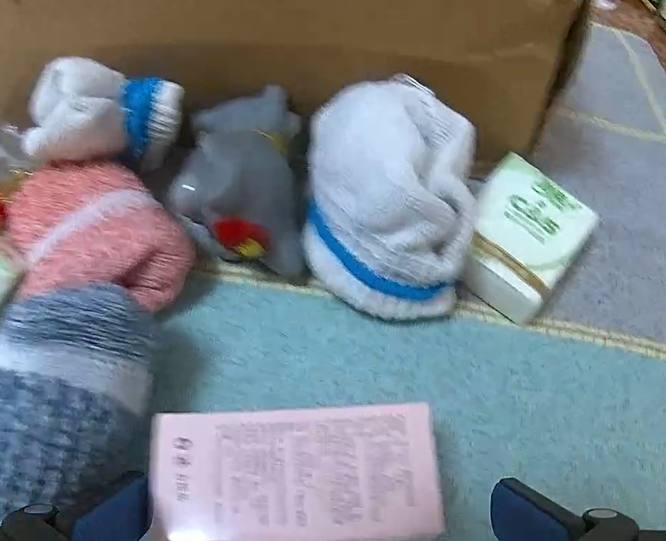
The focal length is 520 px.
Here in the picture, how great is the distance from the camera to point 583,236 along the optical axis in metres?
0.196

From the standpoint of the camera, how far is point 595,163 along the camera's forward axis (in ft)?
0.831

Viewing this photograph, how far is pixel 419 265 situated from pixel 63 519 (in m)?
0.126

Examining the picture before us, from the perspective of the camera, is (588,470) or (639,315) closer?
(588,470)

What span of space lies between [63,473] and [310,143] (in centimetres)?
15.9

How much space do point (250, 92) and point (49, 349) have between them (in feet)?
0.439

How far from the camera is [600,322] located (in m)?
0.194

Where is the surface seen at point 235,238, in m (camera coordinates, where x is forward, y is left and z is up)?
(0.178, 0.033, 0.011)

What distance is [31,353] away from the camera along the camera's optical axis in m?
0.123

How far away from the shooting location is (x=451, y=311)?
19.5 cm

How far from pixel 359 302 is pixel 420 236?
0.036m

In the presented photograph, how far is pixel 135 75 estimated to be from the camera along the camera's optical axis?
0.207m

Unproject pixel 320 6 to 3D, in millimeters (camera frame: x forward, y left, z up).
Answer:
(173, 4, 96)

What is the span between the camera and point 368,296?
180 mm

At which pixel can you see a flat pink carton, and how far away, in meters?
(296, 478), 0.112 meters

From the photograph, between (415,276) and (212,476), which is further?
(415,276)

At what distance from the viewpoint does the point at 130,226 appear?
175mm
